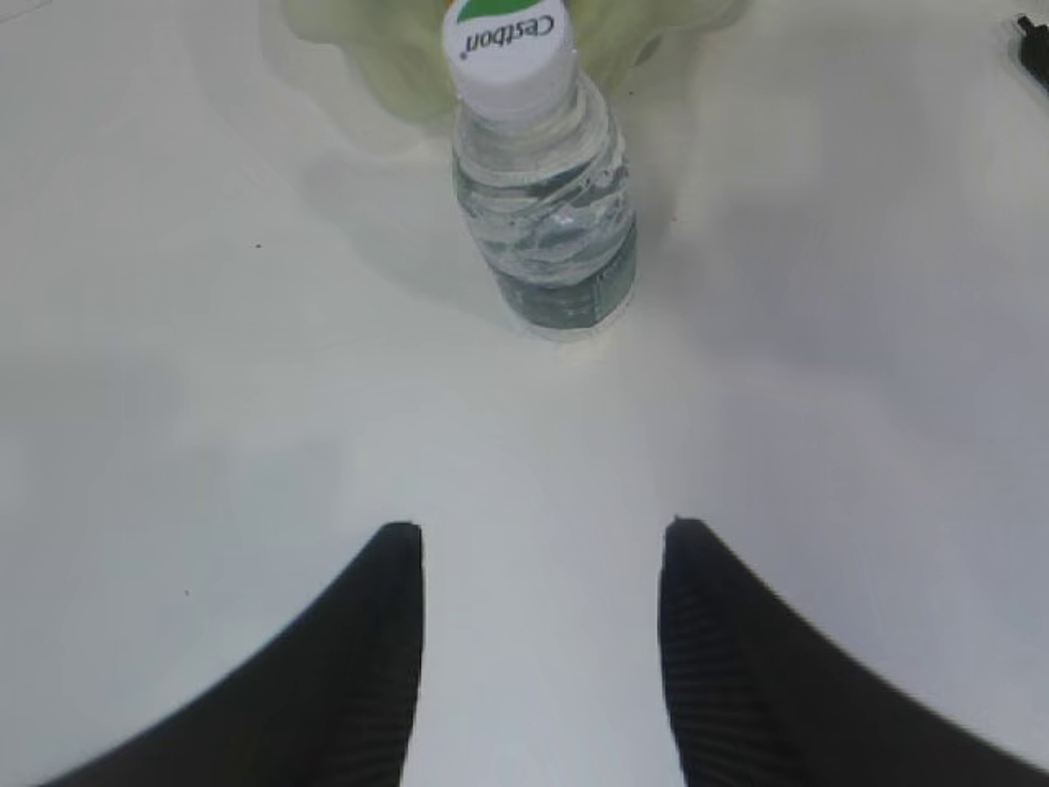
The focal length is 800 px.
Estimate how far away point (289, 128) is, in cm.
40.8
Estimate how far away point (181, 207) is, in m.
0.405
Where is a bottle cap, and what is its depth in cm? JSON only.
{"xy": [508, 48], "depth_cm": 19.1}
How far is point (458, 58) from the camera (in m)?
0.193
